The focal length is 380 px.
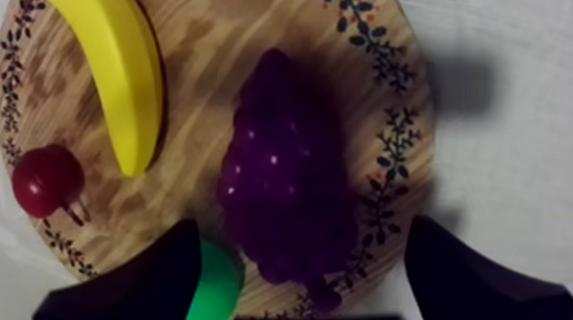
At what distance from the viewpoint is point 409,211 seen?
204 millimetres

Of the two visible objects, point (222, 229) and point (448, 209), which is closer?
point (448, 209)

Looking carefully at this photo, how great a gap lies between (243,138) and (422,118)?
0.300 feet

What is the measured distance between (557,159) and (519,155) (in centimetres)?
3.0

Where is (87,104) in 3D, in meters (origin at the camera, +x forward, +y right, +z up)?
(0.232, -0.138, 0.038)

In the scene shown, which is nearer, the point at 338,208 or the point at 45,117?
the point at 338,208

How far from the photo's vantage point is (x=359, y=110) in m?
0.194

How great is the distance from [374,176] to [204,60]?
0.382 feet

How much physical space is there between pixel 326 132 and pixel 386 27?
61 millimetres

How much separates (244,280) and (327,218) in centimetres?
10.7

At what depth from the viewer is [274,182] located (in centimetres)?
17.0

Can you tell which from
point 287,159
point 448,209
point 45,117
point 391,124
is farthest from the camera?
point 45,117

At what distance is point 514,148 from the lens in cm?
19.1

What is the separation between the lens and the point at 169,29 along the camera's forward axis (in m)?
0.204

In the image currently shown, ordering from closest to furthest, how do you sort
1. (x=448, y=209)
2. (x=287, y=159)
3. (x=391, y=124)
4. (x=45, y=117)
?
(x=287, y=159)
(x=391, y=124)
(x=448, y=209)
(x=45, y=117)

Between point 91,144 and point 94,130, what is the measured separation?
11mm

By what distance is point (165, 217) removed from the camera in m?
0.249

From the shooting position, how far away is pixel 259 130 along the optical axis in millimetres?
171

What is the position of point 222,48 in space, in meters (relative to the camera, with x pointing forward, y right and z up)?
(0.202, -0.036, 0.062)

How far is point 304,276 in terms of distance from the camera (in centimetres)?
18.4

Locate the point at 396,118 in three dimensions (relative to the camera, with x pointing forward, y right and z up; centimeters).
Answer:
(19.0, 5.7, 2.1)

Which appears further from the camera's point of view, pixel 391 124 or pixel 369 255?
pixel 369 255

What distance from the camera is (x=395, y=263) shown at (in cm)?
21.7
